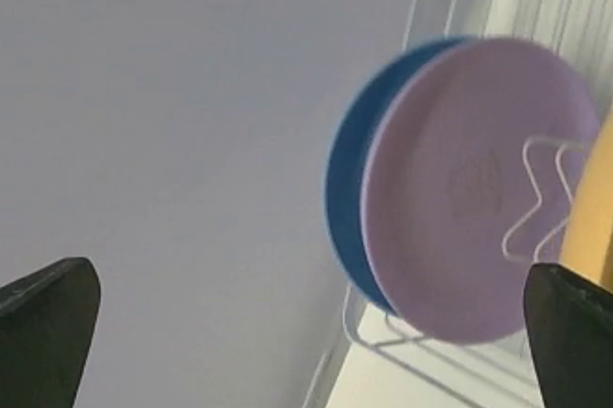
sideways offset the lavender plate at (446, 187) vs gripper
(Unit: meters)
Right by 0.071 meters.
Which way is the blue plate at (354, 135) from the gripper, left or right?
Right.
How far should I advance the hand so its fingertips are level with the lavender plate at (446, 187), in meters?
~0.206 meters.
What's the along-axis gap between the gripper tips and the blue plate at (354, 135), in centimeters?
~23.6 centimeters.
